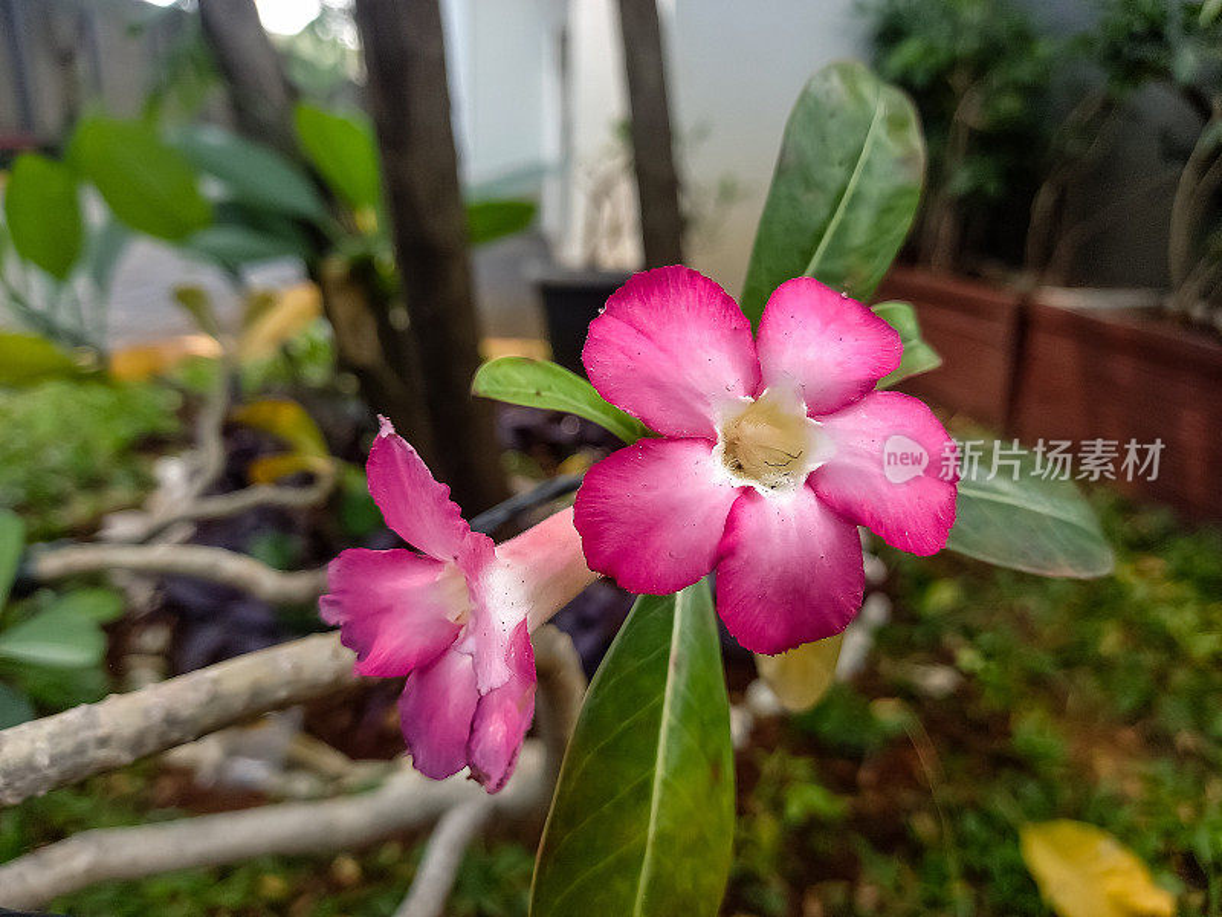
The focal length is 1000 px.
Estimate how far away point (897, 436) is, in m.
0.16
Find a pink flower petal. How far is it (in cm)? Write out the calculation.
Position in the image: (672, 352)
Opposite edges: (607, 306), (743, 398)
Size in pixels = sqrt((743 - 607)**2 + (398 - 306)**2) = 164 px
Actual size ~ 2.6 cm
Distance = focal length * actual size / size in pixels = 1000 * 2.6 / 164 = 15.9 cm
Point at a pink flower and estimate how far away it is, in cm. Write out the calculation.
Position in the image: (758, 451)
Opposite edges: (608, 301), (862, 589)
Size in pixels = sqrt((862 - 608)**2 + (589 - 301)**2) = 384 px
Actual size ~ 6.1 cm
Distance = focal length * actual size / size in pixels = 1000 * 6.1 / 384 = 15.9 cm
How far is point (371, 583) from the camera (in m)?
0.15
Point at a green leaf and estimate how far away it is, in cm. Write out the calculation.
Position in the image: (837, 187)
Opposite edges: (755, 321), (880, 80)
Size in pixels = sqrt((880 - 755)**2 + (321 - 80)**2) = 271 px
Actual size ~ 6.0 cm
Distance = focal length * actual size / size in pixels = 1000 * 6.0 / 271 = 22.1 cm
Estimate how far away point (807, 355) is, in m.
0.16
